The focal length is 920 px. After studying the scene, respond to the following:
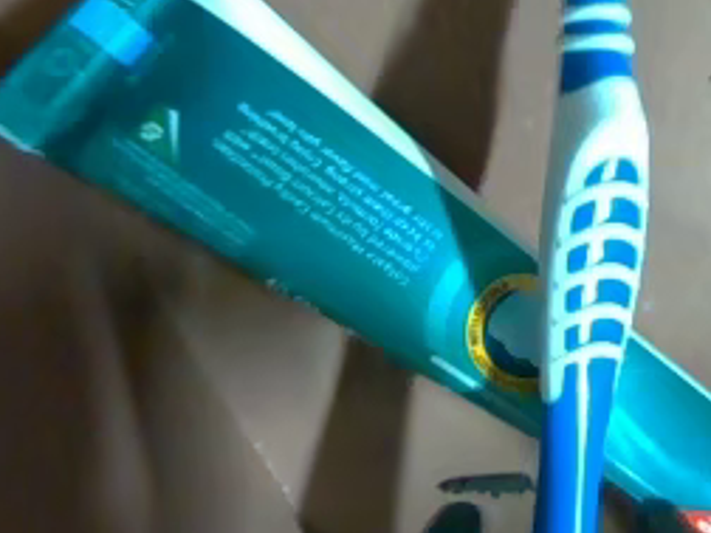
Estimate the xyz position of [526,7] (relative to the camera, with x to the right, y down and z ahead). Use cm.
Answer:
(2.3, -3.6, 12.2)

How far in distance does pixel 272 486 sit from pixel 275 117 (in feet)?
0.198

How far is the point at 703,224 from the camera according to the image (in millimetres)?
127

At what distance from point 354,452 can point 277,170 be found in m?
0.049

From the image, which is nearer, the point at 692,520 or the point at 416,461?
the point at 692,520

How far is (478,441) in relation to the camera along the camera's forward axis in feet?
0.464

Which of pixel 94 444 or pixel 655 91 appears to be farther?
pixel 94 444

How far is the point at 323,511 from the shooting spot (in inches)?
5.88

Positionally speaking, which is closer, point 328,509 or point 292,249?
point 292,249

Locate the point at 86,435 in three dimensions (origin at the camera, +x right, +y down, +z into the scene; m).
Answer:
(-0.040, 0.025, 0.153)

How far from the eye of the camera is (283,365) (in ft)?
0.468

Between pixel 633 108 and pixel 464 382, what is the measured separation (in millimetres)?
42

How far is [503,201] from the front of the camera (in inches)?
5.18

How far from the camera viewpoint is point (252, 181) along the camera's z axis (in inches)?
4.74

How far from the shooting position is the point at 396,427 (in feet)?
0.468

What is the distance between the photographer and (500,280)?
0.116 metres

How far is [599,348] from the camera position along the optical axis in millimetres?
101

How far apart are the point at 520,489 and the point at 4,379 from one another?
0.260 feet

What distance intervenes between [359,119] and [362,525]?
6.6 centimetres

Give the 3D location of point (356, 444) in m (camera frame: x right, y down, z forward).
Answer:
(0.001, 0.027, 0.145)

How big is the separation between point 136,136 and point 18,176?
2.7 centimetres
